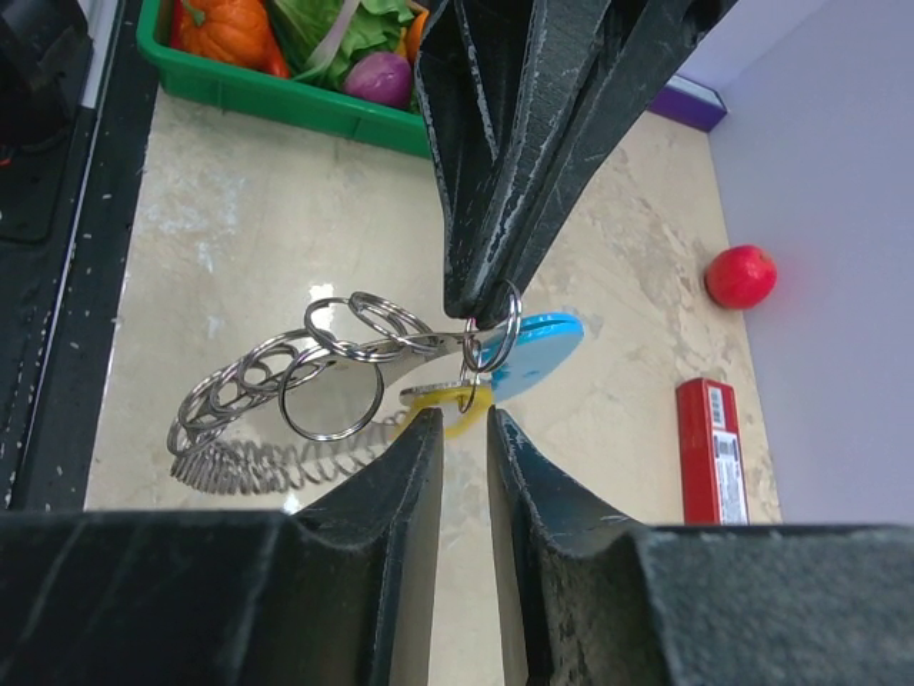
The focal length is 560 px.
Compared with the jaws, is the blue tag on the left or the right?
Answer:
right
Project the fingertip-to-blue tag vector onto the approach axis: how long is it?
Answer:
around 0.8in
